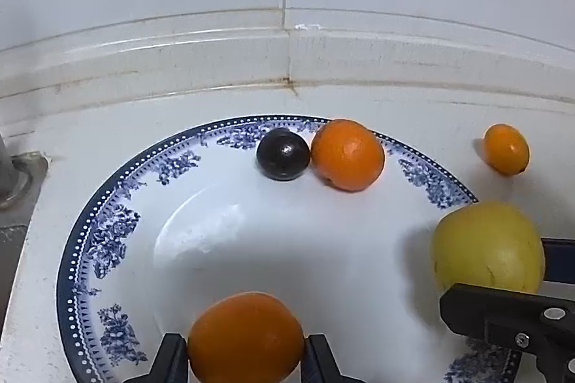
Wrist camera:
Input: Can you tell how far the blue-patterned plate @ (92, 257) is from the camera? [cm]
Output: About 17.5 cm
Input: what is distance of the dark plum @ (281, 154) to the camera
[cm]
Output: About 20.9 cm
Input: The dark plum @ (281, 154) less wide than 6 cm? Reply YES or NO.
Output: YES
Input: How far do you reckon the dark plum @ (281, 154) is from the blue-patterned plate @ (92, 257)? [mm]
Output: About 110 mm
